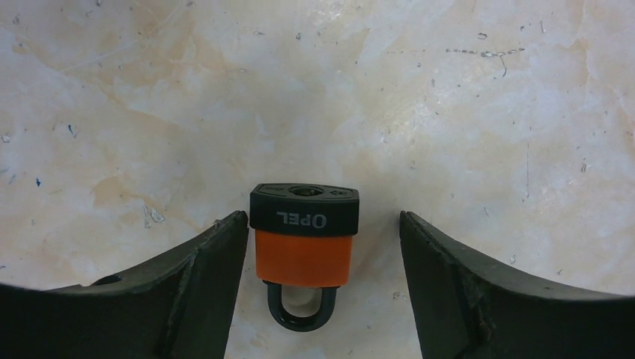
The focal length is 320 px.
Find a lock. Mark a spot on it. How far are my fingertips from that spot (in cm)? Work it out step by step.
Where the fingertips would meet: pixel (322, 221), depth ≈ 14.9 cm
Lock: pixel (305, 215), depth ≈ 13.0 cm
Forward = object depth - fingertip depth = 13.0 - 14.9 = -1.9 cm
Right of the fingertips ≈ -0.7 cm
Down from the fingertips ≈ -0.5 cm
Distance = √(forward² + right² + down²) = √((-1.9)² + (-0.7)² + (-0.5)²) = 2.1 cm
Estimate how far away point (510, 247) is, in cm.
15.1
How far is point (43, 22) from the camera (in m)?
0.15
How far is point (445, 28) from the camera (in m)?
0.14
